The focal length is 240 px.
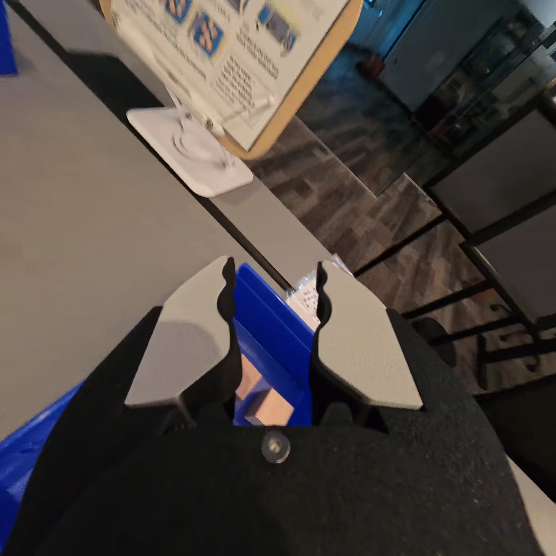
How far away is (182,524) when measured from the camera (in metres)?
0.039

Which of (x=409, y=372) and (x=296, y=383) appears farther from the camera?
(x=296, y=383)

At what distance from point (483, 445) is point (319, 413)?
10.65 inches

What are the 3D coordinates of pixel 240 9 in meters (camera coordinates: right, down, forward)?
(-0.044, -0.323, 0.290)

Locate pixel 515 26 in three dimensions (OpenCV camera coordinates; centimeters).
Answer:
(373.4, -395.7, 380.7)

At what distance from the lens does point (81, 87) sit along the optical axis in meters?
0.436

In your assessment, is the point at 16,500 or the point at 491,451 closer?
the point at 491,451

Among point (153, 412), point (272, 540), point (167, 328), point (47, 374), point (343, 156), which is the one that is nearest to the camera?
point (272, 540)

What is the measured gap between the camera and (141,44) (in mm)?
339

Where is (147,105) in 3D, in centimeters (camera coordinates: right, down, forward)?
(-26.9, -35.6, 49.5)

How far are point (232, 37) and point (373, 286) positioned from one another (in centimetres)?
171.5

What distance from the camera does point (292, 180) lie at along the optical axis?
1971 mm

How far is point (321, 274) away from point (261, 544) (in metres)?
0.096

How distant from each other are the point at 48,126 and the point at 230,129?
290mm

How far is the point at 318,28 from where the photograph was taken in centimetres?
27.1

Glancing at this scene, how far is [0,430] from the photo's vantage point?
212mm

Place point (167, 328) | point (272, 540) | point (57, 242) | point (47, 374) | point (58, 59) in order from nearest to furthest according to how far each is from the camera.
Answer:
1. point (272, 540)
2. point (167, 328)
3. point (47, 374)
4. point (57, 242)
5. point (58, 59)

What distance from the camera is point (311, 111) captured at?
9.535 ft

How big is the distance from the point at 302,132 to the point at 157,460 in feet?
9.593

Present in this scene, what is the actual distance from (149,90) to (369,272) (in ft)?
5.547

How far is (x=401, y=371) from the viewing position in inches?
2.69

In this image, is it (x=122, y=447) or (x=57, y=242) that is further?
(x=57, y=242)

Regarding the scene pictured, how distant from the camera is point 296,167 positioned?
209.6 centimetres
